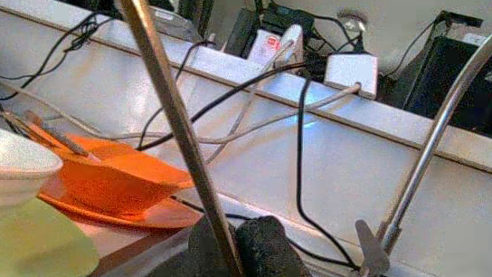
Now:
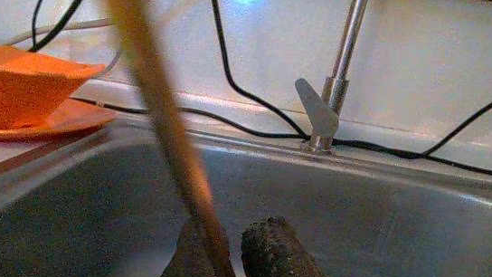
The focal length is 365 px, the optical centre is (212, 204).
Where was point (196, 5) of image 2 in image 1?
[279, 141]
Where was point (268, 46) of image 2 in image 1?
[333, 184]
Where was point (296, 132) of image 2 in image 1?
[346, 261]
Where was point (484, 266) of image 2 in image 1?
out of view
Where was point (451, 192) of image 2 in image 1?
out of view
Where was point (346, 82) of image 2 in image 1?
[399, 230]
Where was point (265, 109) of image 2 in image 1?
[321, 235]
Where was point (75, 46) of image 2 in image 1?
[172, 151]
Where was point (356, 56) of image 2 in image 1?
[409, 207]
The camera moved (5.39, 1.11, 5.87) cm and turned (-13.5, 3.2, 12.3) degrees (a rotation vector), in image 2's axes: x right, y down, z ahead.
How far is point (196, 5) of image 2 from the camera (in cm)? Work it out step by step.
In image 1: (279, 141)
Lens distortion: small
Corrected for the turn = (279, 141) rotated by (13.5, -3.2, -12.3) degrees = (237, 36)
Parallax in x = 237 - 196 = 41 px
Pixels from centre = 237 - 212 = 25 px
Depth = (focal length * move right - pixels from centre * move ahead) / parallax = (365 * 5.39 - 25 * 5.87) / 41 = (1967.35 - 146.75) / 41 = 1820.6 / 41 = 44.4 cm
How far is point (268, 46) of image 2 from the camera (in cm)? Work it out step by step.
In image 1: (333, 184)
Lens distortion: small
Corrected for the turn = (333, 184) rotated by (13.5, -3.2, -12.3) degrees = (300, 72)
Parallax in x = 300 - 268 = 32 px
Pixels from centre = 300 - 212 = 88 px
Depth = (focal length * move right - pixels from centre * move ahead) / parallax = (365 * 5.39 - 88 * 5.87) / 32 = (1967.35 - 516.56) / 32 = 1450.79 / 32 = 45.3 cm
